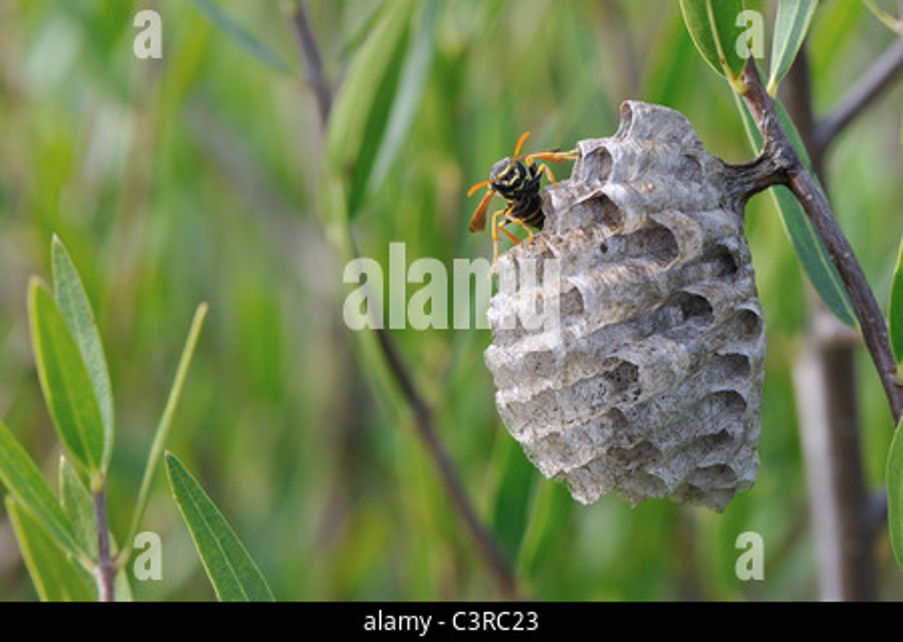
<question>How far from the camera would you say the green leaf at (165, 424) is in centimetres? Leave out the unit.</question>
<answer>19.7</answer>
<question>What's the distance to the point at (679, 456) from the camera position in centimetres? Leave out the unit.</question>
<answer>19.1</answer>
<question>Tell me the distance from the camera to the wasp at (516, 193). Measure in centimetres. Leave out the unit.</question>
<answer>20.6</answer>
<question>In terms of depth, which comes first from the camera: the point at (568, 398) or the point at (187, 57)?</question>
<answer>point at (568, 398)</answer>
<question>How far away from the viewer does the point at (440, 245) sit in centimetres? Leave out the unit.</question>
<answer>30.4</answer>
